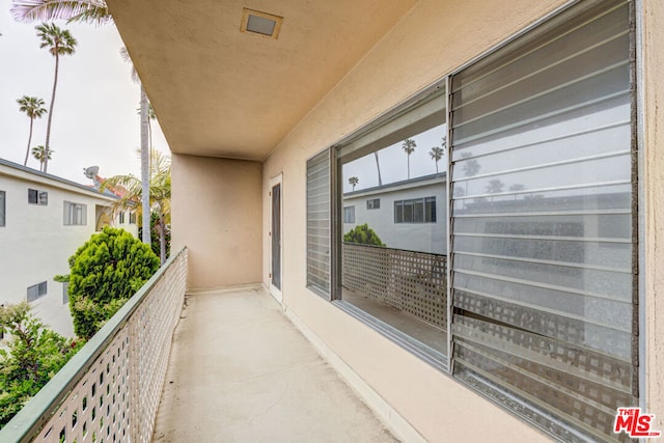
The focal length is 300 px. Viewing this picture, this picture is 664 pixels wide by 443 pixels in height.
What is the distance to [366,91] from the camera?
7.75ft

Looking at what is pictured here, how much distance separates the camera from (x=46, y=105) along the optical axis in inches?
714

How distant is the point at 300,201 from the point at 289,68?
1.70 metres

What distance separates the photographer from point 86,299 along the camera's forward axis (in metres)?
5.29

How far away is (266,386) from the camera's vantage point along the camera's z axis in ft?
8.39

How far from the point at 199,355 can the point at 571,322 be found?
10.6 feet

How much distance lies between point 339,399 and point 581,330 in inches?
73.1

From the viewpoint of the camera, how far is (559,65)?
1121 mm

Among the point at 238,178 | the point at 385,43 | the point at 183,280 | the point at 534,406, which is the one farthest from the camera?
the point at 238,178

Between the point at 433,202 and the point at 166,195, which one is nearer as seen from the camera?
the point at 433,202

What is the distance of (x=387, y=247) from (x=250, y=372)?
182 cm

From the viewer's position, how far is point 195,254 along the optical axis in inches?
229

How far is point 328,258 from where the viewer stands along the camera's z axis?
10.2 feet

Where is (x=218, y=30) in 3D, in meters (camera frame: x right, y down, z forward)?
(-0.79, -1.33, 2.07)

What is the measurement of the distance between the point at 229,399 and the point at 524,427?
2065 millimetres

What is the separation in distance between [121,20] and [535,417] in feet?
10.2

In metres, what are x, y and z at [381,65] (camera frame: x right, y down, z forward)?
(0.36, -1.13, 2.16)

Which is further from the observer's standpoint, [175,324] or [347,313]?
[175,324]

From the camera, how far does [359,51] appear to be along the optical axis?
230 centimetres

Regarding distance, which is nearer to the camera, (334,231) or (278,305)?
(334,231)

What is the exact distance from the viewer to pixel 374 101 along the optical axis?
2.26 m

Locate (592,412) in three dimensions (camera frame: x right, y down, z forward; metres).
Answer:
(0.89, 0.65, 1.02)

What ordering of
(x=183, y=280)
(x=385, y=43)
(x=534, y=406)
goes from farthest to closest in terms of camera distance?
(x=183, y=280), (x=385, y=43), (x=534, y=406)
